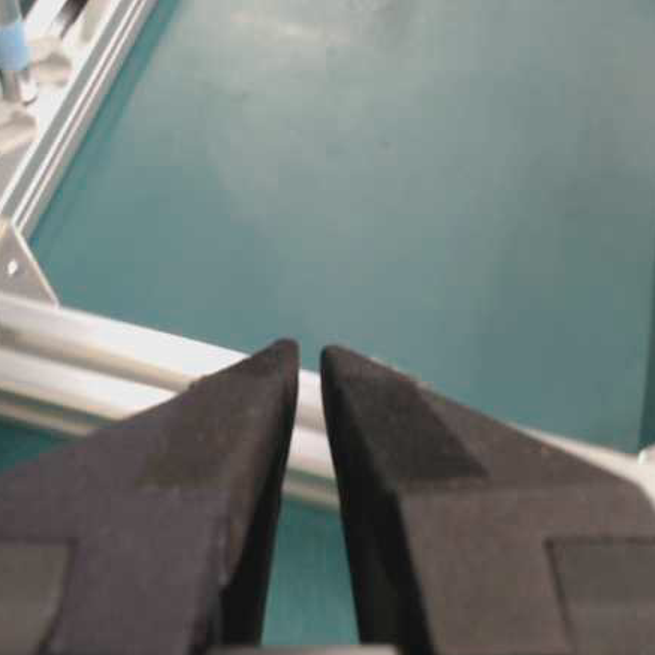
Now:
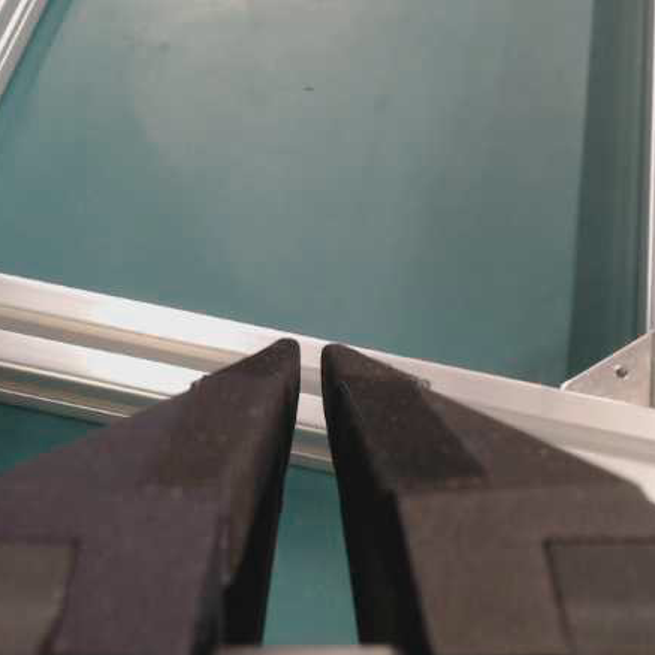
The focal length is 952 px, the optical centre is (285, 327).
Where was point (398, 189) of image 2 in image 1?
[472, 248]
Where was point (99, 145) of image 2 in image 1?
[177, 191]
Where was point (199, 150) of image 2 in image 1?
[275, 200]
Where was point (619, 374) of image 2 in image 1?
out of view
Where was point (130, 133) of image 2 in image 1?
[208, 180]
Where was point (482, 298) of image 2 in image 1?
[554, 362]
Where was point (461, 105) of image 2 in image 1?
[538, 166]
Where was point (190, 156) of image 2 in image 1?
[266, 205]
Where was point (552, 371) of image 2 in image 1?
[625, 442]
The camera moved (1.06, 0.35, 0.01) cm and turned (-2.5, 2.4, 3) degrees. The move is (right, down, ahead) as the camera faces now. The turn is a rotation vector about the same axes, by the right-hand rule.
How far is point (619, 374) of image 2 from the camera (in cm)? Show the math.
Same point in image 1: out of view, so can't triangulate
Depth by eye: about 28.9 cm
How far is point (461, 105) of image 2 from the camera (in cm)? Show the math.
Same point in image 1: (538, 166)
Lens distortion: small
Without the rotation = (538, 166) rotated by (2.5, -2.4, -3) degrees = (488, 113)
Shift in x = 488 - 461 = 27 px
Pixels from centre = 488 - 285 = 203 px
Depth = (focal length * move right - pixels from centre * move ahead) / shift = (952 * 1.06 - 203 * 0.01) / 27 = (1009.12 - 2.03) / 27 = 1007.09 / 27 = 37.3 cm
